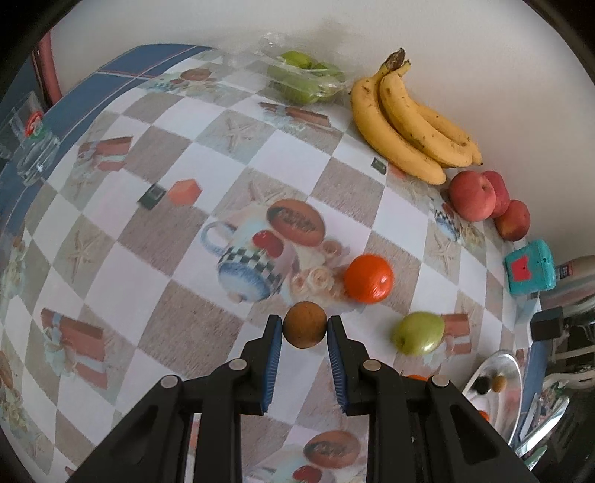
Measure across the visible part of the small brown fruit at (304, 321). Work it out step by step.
True size ≈ 2.7 cm
Edges: (301, 348), (308, 301)
Size in the image = √((308 − 301)² + (348 − 301)²) = 48 px
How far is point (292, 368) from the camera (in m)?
0.160
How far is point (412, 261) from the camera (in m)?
0.215
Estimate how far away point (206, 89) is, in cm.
22.2
